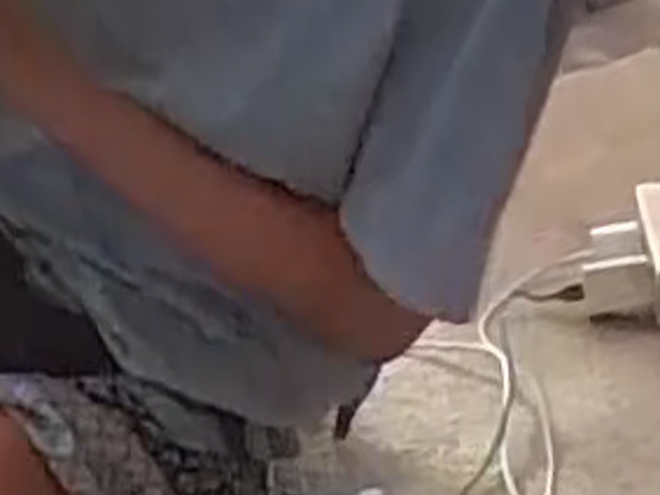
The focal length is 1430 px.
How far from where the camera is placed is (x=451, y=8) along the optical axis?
642 millimetres

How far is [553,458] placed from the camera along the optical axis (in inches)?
36.88

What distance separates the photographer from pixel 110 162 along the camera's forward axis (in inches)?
29.07

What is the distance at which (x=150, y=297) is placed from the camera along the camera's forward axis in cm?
78.1

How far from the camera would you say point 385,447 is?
95.4cm

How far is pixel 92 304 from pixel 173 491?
121 mm

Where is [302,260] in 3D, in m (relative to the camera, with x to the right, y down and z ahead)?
(-0.015, 0.007, 0.795)

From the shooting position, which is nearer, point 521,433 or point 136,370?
point 136,370

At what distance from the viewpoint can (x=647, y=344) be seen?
1061mm

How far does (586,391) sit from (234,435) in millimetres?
289

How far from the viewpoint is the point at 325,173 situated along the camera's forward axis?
3.218ft

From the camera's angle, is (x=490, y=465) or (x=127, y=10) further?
(x=490, y=465)

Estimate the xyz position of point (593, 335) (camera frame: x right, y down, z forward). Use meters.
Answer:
(0.196, 0.065, 1.052)

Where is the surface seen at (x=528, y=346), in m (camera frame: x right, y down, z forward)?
(0.143, 0.072, 1.023)

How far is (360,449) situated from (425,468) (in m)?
0.05

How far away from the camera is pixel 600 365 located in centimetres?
101.6

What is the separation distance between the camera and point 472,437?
958 millimetres

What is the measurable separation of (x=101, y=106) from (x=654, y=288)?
0.51 metres

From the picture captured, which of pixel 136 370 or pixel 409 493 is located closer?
pixel 136 370

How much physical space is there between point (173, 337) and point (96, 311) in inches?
1.91

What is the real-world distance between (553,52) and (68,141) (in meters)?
0.25
